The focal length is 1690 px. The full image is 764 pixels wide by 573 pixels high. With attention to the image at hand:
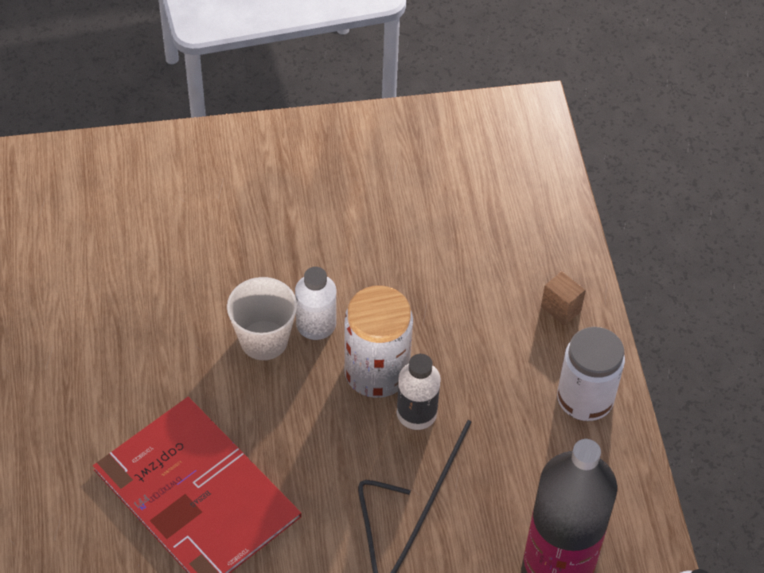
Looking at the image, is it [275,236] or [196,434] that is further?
[275,236]

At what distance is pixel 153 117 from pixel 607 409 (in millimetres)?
1645

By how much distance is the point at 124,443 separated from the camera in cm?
217.3

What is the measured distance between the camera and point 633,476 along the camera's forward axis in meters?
2.18

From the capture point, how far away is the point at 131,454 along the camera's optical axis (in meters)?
2.17

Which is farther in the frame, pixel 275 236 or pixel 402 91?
pixel 402 91

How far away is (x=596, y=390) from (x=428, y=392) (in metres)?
0.21

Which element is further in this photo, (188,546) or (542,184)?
(542,184)

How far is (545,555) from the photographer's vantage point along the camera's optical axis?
1.98 meters

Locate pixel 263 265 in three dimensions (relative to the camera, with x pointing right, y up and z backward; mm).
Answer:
(-166, 29, -2353)

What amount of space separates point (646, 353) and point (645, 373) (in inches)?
1.80

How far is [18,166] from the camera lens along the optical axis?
96.16 inches

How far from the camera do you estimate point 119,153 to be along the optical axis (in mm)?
2460

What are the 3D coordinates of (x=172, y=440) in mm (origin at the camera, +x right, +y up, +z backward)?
(-270, -198, -2178)

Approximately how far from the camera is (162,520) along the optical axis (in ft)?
6.93

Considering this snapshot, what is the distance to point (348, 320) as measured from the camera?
7.025 feet

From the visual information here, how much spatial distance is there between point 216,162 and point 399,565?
2.263ft

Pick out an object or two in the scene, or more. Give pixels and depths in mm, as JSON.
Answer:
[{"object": "block", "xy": [563, 298], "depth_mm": 2270}]
